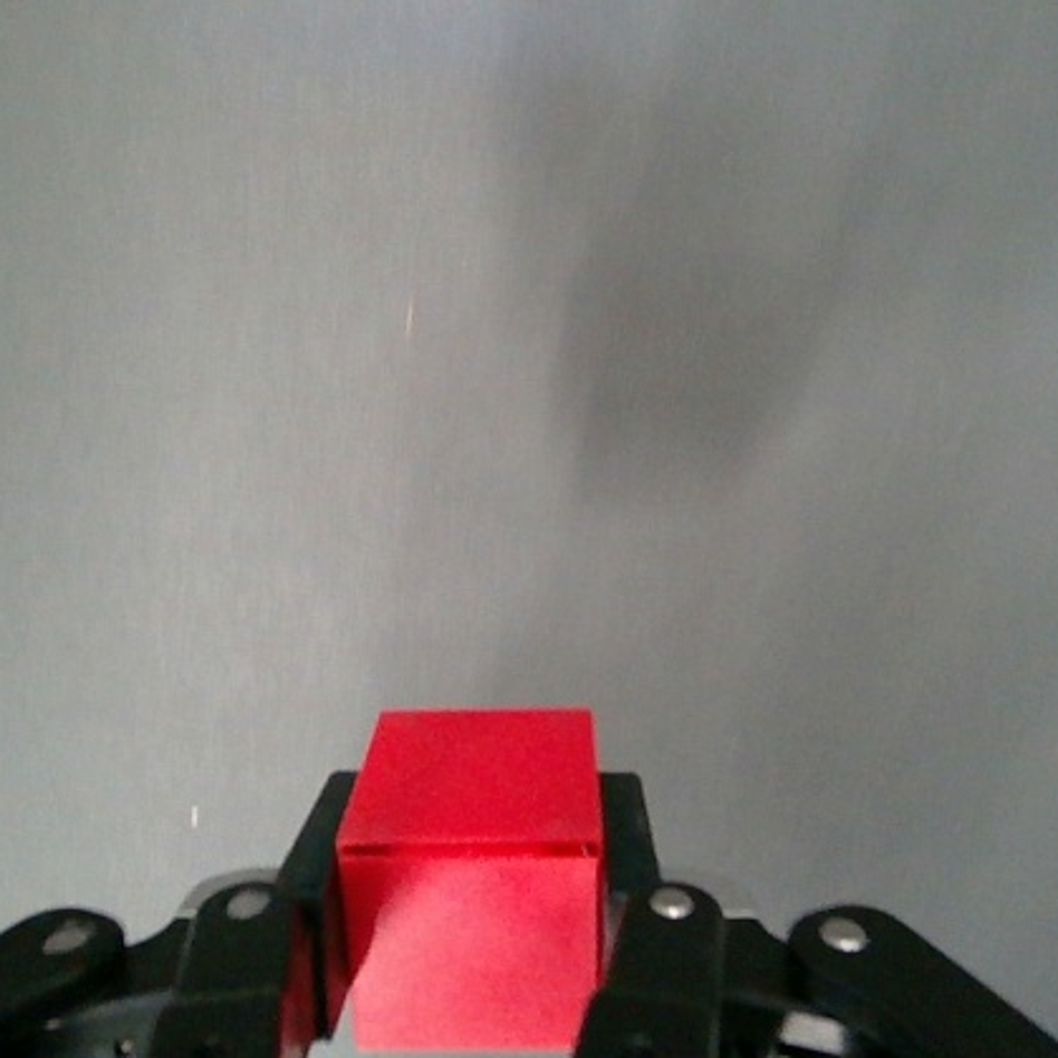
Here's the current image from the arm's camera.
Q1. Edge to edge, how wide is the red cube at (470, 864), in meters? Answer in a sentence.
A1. The red cube at (470, 864) is approximately 0.036 m in width.

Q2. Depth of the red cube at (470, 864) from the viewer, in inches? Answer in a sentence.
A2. The range from the camera to the red cube at (470, 864) is 5.1 in.

